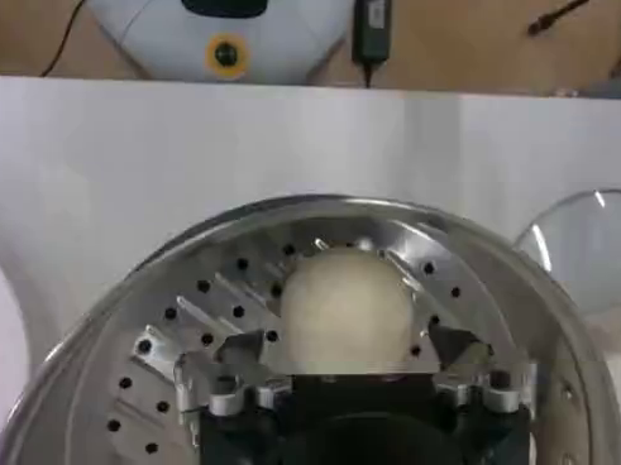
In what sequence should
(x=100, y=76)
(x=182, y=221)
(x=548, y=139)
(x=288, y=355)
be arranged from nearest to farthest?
(x=288, y=355)
(x=182, y=221)
(x=548, y=139)
(x=100, y=76)

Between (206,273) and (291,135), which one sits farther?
(291,135)

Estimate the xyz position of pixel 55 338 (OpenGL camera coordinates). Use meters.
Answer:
(-0.219, -0.091, -0.360)

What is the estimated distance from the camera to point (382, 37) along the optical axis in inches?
42.39

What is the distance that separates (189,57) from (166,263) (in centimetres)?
78.5

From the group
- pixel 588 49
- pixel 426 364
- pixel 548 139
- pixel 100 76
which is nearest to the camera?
pixel 426 364

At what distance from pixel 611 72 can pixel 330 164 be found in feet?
4.464

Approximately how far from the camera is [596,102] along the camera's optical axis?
1.463ft

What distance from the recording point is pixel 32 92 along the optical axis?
344 mm

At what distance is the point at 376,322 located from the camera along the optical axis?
0.674 feet

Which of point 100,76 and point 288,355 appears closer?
point 288,355

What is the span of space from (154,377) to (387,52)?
1.052 m

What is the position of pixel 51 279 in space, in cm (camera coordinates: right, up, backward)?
(-21.9, -4.0, -35.6)

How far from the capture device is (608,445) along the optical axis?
0.202 m

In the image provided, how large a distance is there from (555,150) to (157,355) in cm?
44.2

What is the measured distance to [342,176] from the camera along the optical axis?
39.8 centimetres

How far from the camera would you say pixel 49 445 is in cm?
20.8

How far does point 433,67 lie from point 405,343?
1114 millimetres

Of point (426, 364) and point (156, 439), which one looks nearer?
point (156, 439)

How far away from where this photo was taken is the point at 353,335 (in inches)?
7.99

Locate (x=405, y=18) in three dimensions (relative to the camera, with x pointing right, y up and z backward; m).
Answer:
(0.262, 0.590, -1.127)

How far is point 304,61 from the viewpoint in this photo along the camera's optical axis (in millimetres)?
883

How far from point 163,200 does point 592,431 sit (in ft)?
1.143
